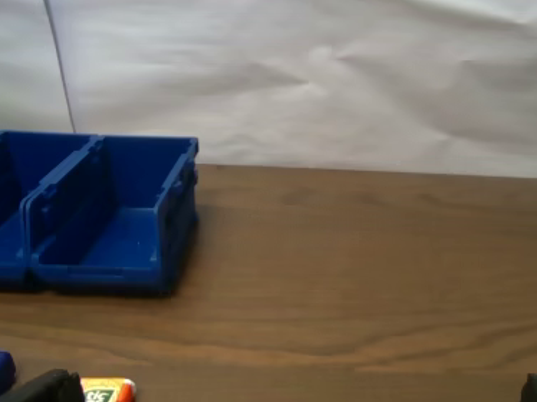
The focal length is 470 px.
Should the camera swing left or right to carry the tray at [115, 204] away from the centre of the view?
(A) right (B) left
(A)
Which half, top or bottom, does the tray at [115, 204] occupy after the frame is given a three-quarter turn anticlockwise?
(A) top (B) bottom
(A)
